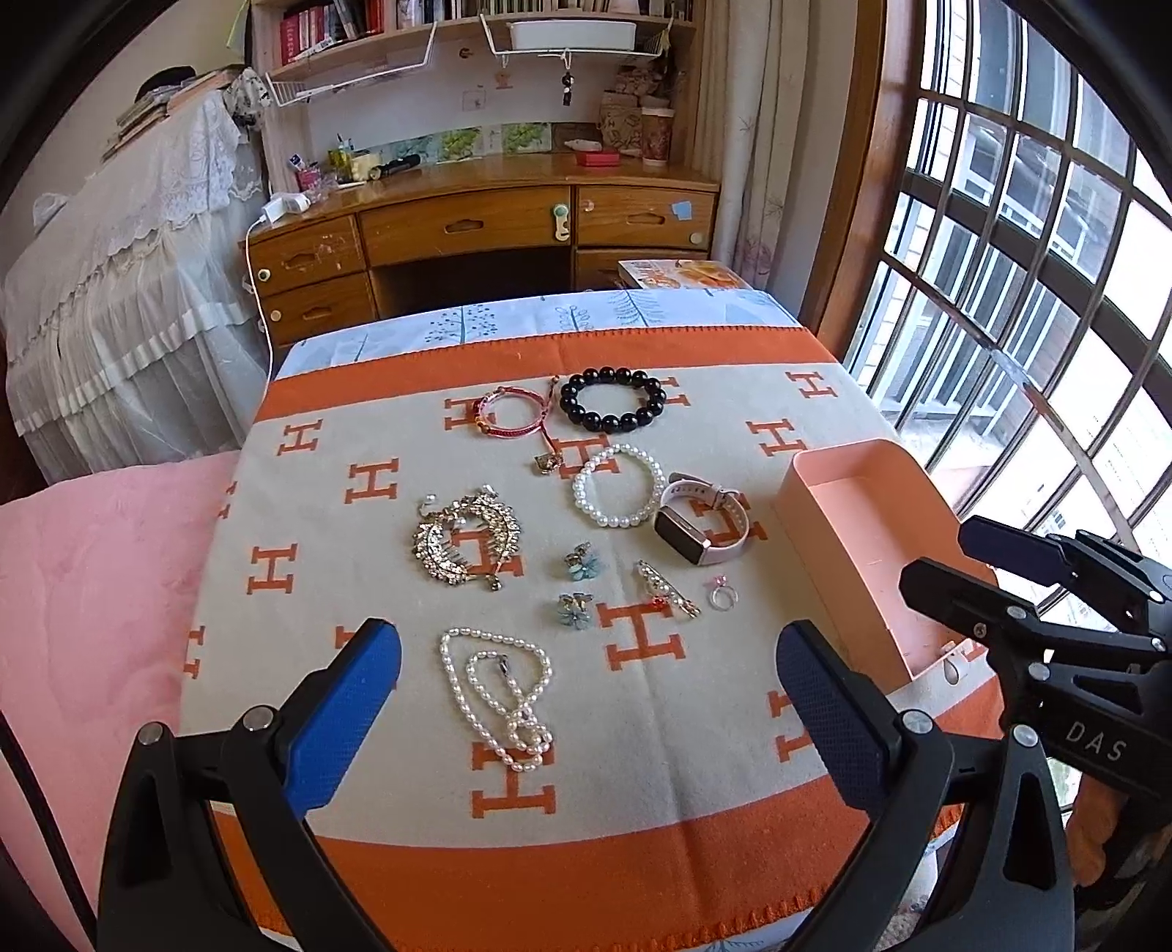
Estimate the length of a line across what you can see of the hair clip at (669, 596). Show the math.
Actual size ≈ 5.0 cm
Edges: (636, 567), (693, 618)
Size in the image = √((693 - 636)² + (618 - 567)²) = 76 px
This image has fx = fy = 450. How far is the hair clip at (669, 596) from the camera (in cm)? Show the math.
Depth = focal length · actual size / size in the image = 450 · 5.0 / 76 = 29.6 cm
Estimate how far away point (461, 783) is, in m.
0.205
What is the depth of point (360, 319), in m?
0.998
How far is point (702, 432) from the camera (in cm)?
37.6
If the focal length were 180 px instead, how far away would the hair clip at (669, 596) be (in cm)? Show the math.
Depth = focal length · actual size / size in the image = 180 · 5.0 / 76 = 11.8 cm
